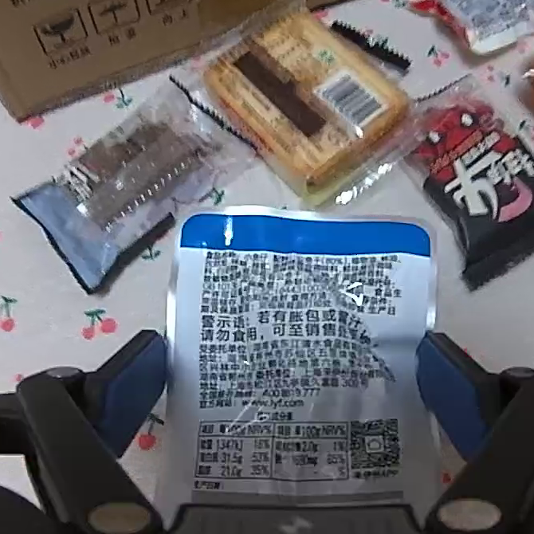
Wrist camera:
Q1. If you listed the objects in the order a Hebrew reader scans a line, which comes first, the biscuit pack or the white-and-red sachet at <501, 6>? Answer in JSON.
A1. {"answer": "the white-and-red sachet"}

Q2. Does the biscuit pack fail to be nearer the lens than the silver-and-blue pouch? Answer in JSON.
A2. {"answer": "yes"}

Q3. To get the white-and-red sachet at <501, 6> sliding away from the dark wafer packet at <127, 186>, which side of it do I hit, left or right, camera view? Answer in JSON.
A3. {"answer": "left"}

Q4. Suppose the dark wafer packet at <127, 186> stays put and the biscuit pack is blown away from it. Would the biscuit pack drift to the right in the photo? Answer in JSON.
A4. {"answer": "yes"}

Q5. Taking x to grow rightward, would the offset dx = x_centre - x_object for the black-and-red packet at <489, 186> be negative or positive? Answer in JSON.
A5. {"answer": "negative"}

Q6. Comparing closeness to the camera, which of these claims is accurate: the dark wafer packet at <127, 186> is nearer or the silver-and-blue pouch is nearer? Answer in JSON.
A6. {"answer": "the silver-and-blue pouch is nearer"}

